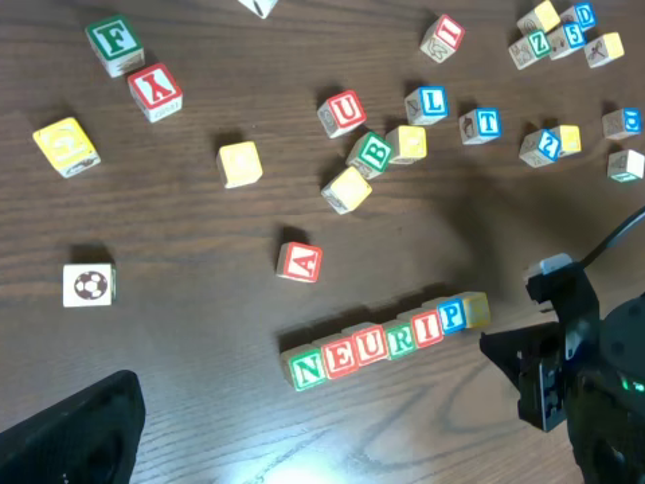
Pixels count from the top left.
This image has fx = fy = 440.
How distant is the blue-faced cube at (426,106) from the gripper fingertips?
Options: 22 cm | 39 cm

39 cm

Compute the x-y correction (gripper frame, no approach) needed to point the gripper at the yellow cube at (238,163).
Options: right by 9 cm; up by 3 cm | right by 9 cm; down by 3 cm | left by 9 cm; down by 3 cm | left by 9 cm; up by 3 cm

left by 9 cm; down by 3 cm

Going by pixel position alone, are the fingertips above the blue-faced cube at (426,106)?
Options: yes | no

no

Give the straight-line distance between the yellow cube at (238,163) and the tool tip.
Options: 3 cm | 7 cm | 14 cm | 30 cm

30 cm

